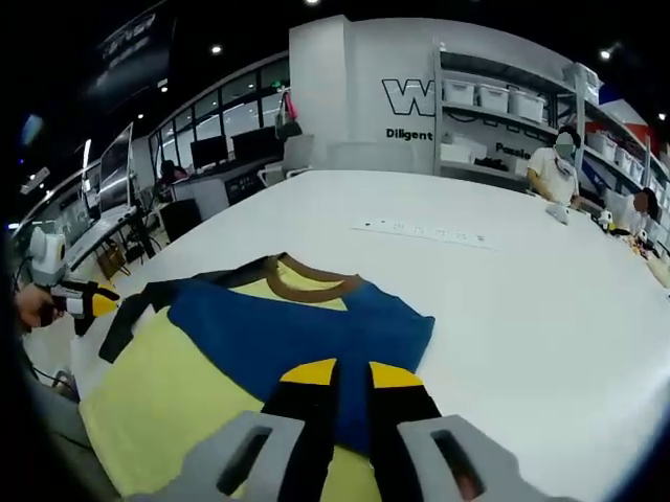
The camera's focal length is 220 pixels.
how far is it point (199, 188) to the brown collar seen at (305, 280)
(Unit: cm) 223.9 cm.
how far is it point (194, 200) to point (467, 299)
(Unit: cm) 252.9 cm.
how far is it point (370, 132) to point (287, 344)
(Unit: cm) 257.6 cm.
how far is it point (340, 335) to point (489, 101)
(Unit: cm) 215.7 cm.
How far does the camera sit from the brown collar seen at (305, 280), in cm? 28.9 cm.
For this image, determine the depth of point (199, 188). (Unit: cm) 179.5 cm.
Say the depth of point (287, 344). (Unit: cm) 20.3 cm.
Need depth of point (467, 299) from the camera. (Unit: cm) 24.6 cm.
